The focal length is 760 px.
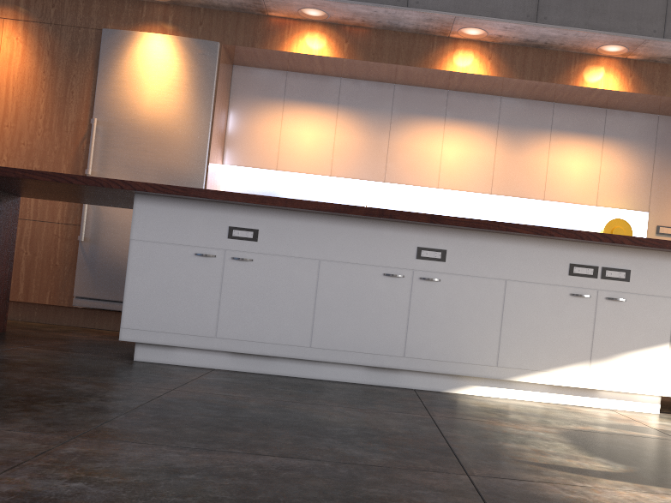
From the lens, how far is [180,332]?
4.17m

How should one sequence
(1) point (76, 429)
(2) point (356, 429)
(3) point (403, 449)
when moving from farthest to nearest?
1. (2) point (356, 429)
2. (3) point (403, 449)
3. (1) point (76, 429)

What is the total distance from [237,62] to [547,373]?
4152 mm

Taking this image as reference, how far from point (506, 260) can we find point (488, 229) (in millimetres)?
237

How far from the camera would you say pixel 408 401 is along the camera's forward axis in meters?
3.61

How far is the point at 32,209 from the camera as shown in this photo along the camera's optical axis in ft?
21.0

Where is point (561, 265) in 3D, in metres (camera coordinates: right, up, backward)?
(1.25, -0.07, -4.13)

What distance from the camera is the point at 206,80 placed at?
6.37 meters

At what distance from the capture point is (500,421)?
323 centimetres

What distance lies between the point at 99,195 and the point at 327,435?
8.72 feet

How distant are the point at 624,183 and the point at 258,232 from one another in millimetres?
4050

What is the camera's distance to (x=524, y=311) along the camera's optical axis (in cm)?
413

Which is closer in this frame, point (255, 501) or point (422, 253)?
point (255, 501)

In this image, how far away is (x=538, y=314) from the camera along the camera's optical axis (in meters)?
4.12

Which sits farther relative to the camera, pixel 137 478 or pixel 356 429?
pixel 356 429

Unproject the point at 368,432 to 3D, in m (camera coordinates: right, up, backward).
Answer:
(0.11, -0.64, -2.64)

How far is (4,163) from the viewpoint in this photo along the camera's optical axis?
21.1 ft

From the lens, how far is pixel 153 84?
6356 millimetres

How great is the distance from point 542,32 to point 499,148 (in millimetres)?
1183

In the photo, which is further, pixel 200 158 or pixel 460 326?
pixel 200 158

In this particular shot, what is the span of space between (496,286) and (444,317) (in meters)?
0.34

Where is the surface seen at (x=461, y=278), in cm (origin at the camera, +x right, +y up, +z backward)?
(69, -15, -415)

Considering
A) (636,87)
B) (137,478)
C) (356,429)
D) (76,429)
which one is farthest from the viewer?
(636,87)
